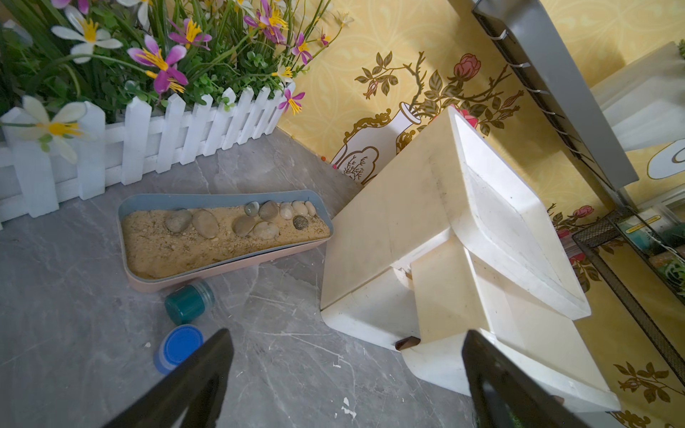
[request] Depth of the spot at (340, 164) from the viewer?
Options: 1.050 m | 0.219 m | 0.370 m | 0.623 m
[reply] 0.623 m
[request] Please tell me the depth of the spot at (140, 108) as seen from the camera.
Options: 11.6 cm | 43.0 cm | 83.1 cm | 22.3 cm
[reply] 22.3 cm
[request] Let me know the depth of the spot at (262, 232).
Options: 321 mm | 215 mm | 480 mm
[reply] 321 mm
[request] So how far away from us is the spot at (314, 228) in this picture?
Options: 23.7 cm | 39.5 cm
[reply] 39.5 cm
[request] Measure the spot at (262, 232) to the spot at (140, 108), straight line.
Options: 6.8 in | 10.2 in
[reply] 6.8 in
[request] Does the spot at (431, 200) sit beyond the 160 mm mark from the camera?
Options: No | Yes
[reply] Yes
